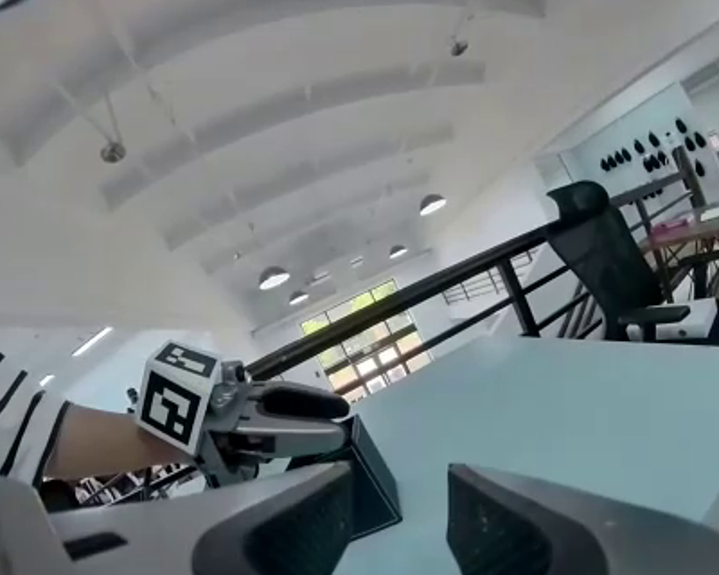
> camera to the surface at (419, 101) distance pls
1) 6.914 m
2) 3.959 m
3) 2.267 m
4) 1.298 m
2
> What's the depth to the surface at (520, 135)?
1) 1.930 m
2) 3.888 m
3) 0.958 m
2
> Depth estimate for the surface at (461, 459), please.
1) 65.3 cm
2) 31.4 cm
2
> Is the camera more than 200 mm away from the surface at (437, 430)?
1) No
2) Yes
2
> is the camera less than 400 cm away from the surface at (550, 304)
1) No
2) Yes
2
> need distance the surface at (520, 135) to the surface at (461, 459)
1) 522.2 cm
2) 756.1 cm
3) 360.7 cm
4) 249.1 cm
1
